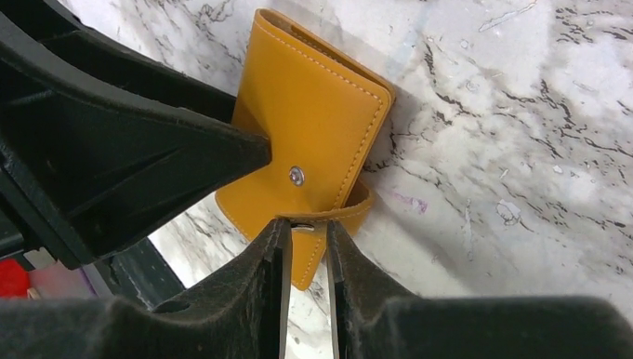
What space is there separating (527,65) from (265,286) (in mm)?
99

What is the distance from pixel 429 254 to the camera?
0.523ft

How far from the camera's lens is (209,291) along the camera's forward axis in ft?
0.27

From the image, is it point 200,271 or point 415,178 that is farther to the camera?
point 200,271

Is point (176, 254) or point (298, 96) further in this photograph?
point (176, 254)

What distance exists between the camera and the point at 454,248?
152mm

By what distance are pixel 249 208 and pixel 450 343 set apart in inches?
6.89

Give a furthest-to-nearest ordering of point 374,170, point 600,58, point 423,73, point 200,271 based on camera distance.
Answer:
point 200,271
point 374,170
point 423,73
point 600,58

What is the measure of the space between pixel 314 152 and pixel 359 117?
2.7 cm

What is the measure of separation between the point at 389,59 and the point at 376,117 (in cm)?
2.6

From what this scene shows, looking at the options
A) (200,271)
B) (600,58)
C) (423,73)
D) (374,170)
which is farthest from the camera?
(200,271)

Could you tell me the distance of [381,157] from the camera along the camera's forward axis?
0.535 feet

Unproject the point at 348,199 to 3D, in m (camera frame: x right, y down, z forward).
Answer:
(0.013, 0.008, 0.170)

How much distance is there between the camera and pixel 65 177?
0.14 metres

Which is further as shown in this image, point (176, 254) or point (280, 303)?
point (176, 254)

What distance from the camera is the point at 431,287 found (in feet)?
0.54

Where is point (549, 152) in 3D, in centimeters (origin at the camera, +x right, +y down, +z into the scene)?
(7.2, -0.8, 12.2)

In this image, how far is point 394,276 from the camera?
0.17m

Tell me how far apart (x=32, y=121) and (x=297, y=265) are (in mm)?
113

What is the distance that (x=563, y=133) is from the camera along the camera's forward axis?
11.8 centimetres

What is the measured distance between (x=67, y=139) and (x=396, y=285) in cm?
11.5

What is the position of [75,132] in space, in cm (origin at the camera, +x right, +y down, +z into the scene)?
(-7.9, -1.5, 13.2)

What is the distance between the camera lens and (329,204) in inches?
6.45
